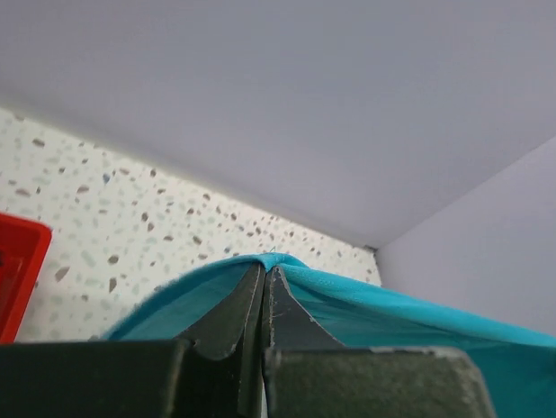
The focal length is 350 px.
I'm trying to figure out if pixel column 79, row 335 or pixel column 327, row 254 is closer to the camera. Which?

Pixel column 79, row 335

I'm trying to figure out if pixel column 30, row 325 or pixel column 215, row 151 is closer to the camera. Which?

Pixel column 30, row 325

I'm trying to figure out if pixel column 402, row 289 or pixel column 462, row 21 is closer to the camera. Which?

Pixel column 462, row 21

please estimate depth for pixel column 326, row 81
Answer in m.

Roughly 0.673 m

